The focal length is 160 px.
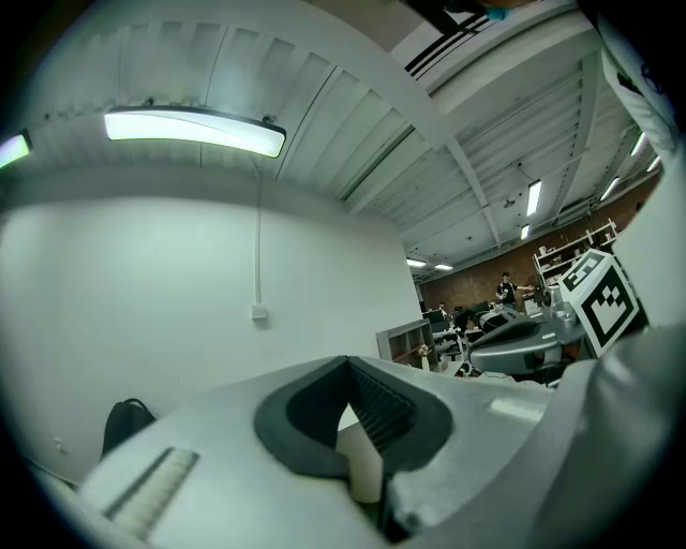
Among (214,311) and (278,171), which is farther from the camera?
(278,171)

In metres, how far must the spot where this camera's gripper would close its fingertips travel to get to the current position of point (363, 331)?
1.364

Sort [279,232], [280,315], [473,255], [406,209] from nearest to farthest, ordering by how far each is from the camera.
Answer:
[280,315], [279,232], [406,209], [473,255]

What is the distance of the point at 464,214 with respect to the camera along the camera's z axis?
2470 millimetres

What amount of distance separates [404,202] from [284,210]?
1.593 meters

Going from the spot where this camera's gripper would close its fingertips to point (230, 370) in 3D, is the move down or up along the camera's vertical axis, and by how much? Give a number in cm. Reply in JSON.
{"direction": "down", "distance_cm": 48.1}

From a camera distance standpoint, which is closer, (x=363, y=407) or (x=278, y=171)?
(x=363, y=407)

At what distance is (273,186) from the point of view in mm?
1313

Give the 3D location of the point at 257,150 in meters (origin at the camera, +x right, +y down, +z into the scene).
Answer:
(-0.535, -0.774, 0.764)

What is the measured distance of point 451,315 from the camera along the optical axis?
349.7cm

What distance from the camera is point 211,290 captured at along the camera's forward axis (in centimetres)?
81.7

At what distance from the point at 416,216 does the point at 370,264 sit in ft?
4.547

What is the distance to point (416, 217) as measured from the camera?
2434 mm

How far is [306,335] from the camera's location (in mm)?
1089

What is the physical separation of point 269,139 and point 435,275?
5796 millimetres

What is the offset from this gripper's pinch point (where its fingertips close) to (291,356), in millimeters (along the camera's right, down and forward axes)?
(-370, 467, 869)

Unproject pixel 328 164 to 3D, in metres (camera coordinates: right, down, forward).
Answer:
(-0.162, -1.057, 1.328)

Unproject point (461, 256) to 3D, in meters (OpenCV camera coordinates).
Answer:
(3.986, -0.725, 4.888)

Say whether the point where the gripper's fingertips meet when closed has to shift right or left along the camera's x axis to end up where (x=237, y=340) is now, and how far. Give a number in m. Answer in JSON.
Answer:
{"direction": "left", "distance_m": 0.652}

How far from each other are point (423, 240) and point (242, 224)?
333.9cm

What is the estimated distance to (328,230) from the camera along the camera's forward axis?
1539 millimetres

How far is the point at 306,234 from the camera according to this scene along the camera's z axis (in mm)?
1364

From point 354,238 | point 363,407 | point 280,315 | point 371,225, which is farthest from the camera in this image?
point 371,225

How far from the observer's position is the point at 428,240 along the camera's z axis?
3274 mm

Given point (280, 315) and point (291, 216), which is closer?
point (280, 315)

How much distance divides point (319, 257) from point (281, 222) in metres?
0.441

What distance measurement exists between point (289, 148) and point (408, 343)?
82.27 inches
